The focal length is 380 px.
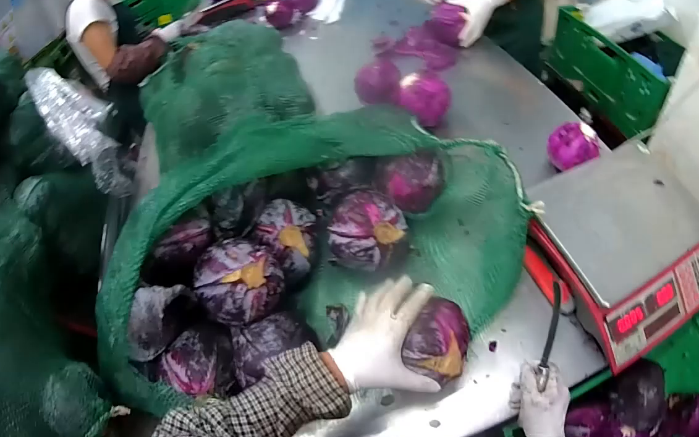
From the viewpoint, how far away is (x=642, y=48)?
1220 millimetres

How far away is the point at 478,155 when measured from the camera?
518mm

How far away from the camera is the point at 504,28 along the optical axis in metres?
0.996

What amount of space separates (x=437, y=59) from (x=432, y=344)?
0.821 metres

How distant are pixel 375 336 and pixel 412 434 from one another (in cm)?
18.5

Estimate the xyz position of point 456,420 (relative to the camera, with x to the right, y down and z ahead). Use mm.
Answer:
(139, 278, 452)

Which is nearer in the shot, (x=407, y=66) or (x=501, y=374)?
(x=501, y=374)

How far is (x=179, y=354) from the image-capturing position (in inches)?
18.30

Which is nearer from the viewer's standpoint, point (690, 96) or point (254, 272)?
point (254, 272)

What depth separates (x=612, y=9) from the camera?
1.061m

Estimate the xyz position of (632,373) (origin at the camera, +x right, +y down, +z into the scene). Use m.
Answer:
(0.480, 0.271, 0.479)

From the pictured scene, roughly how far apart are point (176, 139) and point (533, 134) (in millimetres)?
1034

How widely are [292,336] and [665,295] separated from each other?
0.552 metres

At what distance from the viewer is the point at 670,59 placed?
940 mm

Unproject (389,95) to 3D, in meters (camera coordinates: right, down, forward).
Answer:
(0.079, -0.259, 0.770)

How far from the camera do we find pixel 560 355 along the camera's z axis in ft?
1.539

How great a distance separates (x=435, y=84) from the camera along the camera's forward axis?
2.391 feet

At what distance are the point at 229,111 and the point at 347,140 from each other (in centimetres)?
30.5

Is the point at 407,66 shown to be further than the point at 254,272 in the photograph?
Yes

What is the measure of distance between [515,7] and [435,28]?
0.296 meters

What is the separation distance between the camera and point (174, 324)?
1.609 ft
